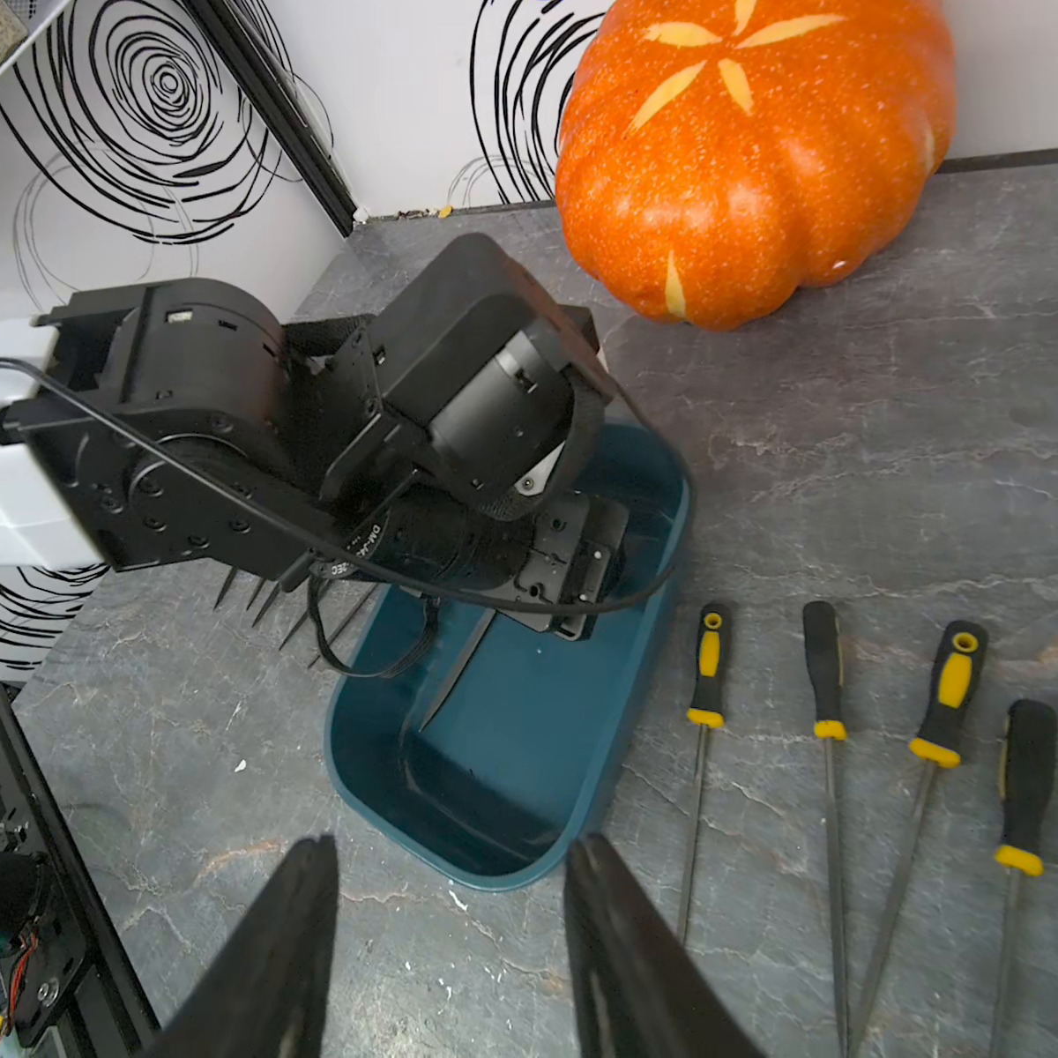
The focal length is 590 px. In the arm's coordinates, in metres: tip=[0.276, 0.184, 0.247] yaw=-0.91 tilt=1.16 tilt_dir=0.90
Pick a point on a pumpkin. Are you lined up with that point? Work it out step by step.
Pumpkin: pixel (756, 130)
Going straight down, the gripper lands at: (713, 951)
Gap right in the picture ≈ 0.129 m
Gap up in the picture ≈ 0.337 m
Picture right, in the arm's axes = (cos(yaw), sin(yaw)) = (cos(-0.91), sin(-0.91)) = (0.614, -0.790)
Picture up, in the arm's axes = (-sin(yaw), cos(yaw)) = (0.790, 0.614)
Move = gap right * picture right + gap up * picture up = 0.129 * (0.614, -0.790) + 0.337 * (0.790, 0.614) = (0.345, 0.105) m
Goal = tip + move = (0.276, 0.184) + (0.345, 0.105) = (0.621, 0.289) m
Length of the move = sqrt(0.345^2 + 0.105^2) = 0.361 m
Lined up (within 0.02 m)? 0.361 >= 0.02, so no
